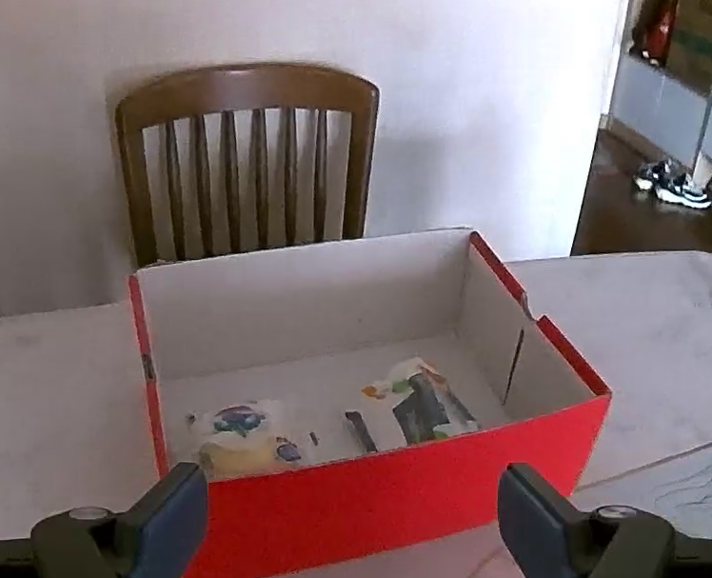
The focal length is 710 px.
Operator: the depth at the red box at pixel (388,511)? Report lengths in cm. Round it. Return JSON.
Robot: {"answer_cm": 42}
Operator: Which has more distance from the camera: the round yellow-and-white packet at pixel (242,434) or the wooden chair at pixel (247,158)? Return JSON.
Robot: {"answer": "wooden chair"}
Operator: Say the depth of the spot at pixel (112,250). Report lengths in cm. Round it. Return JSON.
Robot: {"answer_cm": 130}
